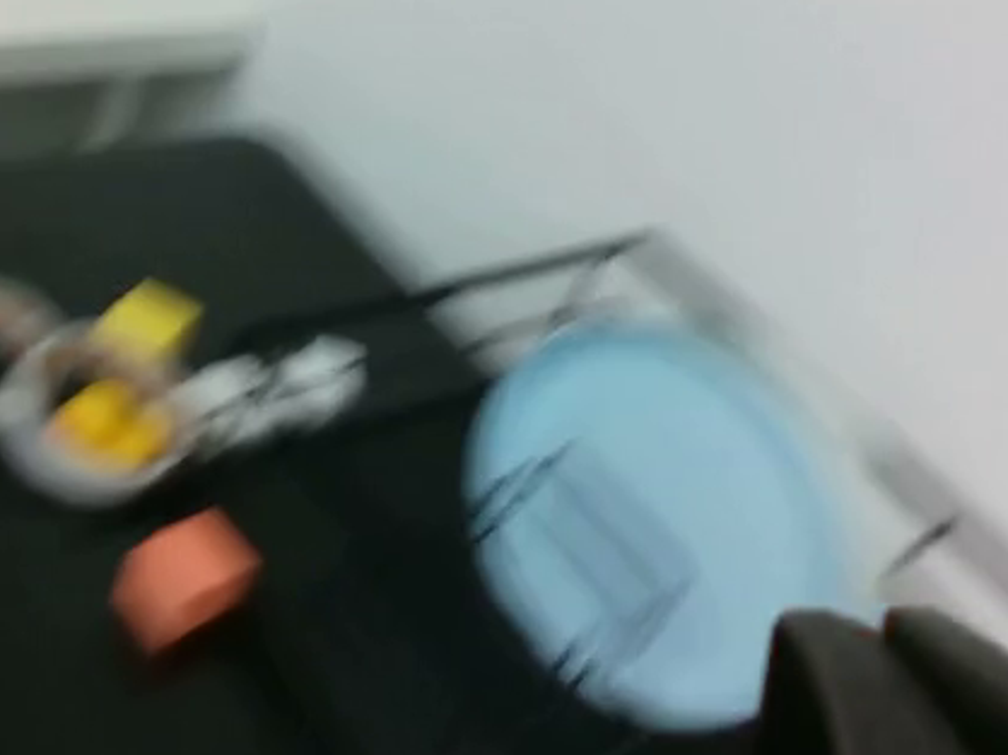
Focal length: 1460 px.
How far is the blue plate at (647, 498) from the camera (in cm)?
66.4
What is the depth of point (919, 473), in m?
0.73
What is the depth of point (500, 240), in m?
0.92
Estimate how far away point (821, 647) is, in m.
0.11
